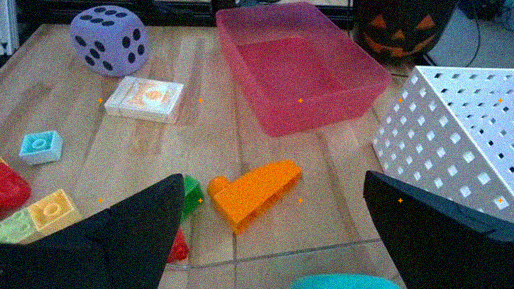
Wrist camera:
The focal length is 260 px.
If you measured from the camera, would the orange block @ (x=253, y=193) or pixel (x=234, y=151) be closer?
the orange block @ (x=253, y=193)
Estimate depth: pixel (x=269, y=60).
47.5 centimetres
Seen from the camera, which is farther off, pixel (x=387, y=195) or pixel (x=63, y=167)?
pixel (x=63, y=167)
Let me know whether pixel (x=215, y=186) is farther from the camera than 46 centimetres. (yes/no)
no
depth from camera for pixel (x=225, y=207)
25.7 centimetres
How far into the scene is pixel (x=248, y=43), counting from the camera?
50.4 centimetres
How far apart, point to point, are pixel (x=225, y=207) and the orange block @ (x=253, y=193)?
3.2 centimetres
